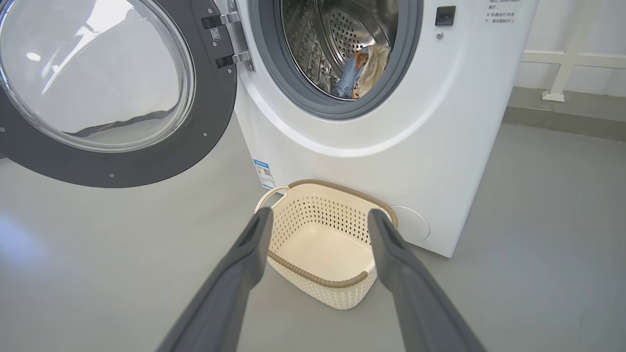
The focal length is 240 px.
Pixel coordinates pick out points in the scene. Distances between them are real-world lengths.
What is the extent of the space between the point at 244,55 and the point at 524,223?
73.7 cm

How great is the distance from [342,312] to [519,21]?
49.2 centimetres

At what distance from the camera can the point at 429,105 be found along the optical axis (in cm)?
35.7

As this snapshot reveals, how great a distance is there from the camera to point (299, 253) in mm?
581

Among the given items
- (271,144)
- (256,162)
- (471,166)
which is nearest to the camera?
(471,166)

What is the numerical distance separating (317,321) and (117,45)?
0.58 metres

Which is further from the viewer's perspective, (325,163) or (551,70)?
(551,70)

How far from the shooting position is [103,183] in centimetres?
46.1

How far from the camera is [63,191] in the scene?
3.224ft

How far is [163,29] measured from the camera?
1.314 feet

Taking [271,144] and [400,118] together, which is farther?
[271,144]

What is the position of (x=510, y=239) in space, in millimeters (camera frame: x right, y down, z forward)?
(441, 145, 524)

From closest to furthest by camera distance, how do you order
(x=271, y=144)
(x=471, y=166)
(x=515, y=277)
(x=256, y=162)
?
(x=471, y=166), (x=515, y=277), (x=271, y=144), (x=256, y=162)

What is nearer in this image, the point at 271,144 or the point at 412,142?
the point at 412,142

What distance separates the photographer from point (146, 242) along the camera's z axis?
680 millimetres

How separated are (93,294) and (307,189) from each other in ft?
1.86

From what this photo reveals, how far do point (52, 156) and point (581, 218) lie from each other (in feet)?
3.62

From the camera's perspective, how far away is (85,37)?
352mm

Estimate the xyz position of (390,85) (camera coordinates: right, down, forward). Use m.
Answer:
(0.124, -0.141, 0.382)

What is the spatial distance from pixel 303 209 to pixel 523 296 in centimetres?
46.9

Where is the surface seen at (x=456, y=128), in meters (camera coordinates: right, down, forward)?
(0.205, -0.065, 0.340)

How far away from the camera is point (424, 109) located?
0.36m

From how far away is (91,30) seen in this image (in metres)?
0.35
